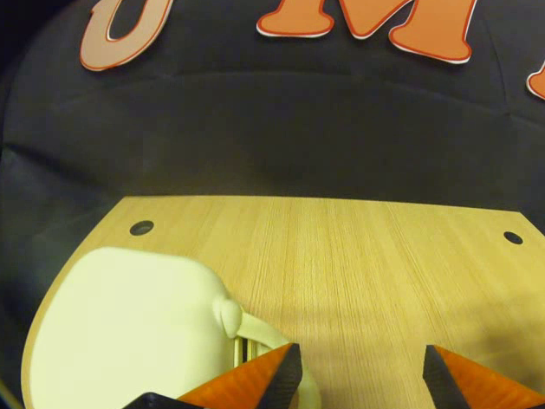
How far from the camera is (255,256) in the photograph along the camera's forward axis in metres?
0.48

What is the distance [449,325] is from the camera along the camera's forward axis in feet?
0.99

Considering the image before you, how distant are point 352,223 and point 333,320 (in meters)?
0.26

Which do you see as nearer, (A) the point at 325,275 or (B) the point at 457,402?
(B) the point at 457,402

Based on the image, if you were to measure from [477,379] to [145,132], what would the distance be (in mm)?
645

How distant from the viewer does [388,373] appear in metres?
0.25

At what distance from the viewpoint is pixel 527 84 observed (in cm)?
33.2

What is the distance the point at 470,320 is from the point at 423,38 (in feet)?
1.77

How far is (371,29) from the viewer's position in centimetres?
35.5

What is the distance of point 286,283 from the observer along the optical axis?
41.6 centimetres

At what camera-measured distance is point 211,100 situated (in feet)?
1.60

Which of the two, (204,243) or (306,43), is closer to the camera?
(306,43)

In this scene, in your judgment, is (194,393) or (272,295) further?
(272,295)

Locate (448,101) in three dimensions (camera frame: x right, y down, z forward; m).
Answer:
(0.307, -0.238, 0.417)

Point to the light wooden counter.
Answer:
(365, 269)

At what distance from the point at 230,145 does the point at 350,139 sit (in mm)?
236

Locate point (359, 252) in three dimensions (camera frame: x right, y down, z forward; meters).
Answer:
(0.152, 0.097, 0.465)

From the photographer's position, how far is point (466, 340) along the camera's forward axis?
0.893ft
